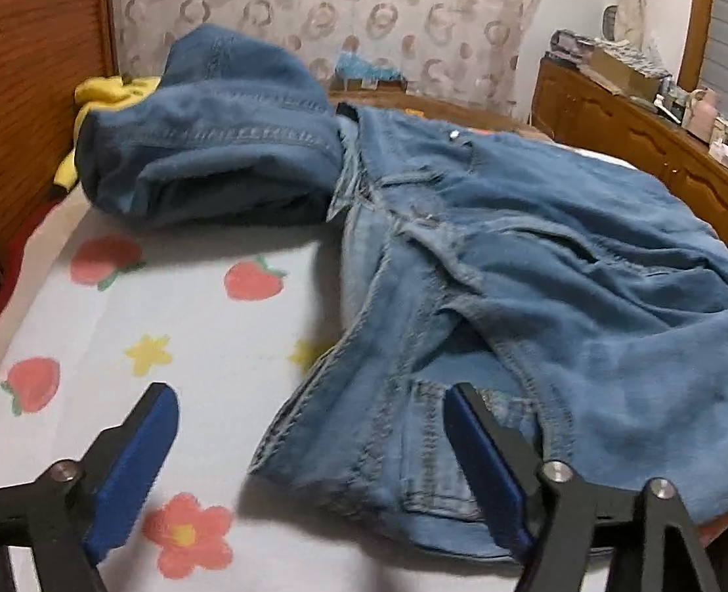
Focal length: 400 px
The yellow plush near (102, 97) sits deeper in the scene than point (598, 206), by 16 inches.
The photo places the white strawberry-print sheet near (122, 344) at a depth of 6 inches.
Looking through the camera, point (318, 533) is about 5 inches away.
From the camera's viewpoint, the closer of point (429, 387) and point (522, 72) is point (429, 387).
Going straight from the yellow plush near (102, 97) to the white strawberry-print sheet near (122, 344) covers 34 inches.
